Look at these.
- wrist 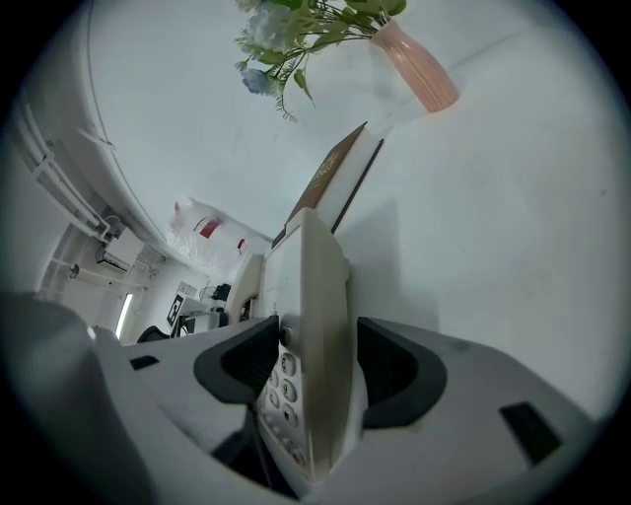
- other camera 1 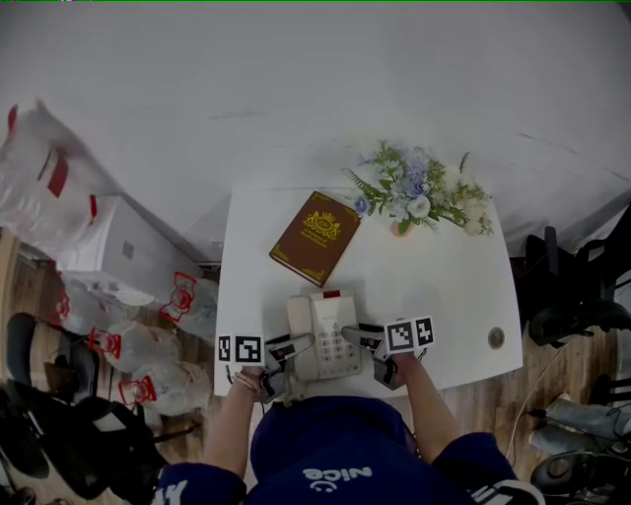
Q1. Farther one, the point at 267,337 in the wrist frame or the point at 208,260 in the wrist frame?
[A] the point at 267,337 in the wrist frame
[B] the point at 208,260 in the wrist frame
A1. [B] the point at 208,260 in the wrist frame

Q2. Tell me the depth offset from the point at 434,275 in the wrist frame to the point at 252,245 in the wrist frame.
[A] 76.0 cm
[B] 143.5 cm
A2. [A] 76.0 cm

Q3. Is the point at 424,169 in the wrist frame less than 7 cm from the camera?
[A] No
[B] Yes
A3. [A] No

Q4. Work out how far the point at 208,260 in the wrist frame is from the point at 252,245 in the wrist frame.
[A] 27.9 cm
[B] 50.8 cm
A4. [A] 27.9 cm

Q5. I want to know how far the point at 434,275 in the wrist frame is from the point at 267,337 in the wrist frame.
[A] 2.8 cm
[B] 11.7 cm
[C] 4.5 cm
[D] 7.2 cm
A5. [B] 11.7 cm

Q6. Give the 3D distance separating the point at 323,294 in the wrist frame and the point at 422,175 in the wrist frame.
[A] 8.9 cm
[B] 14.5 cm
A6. [B] 14.5 cm

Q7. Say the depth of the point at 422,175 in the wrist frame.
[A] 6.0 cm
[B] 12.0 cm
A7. [B] 12.0 cm

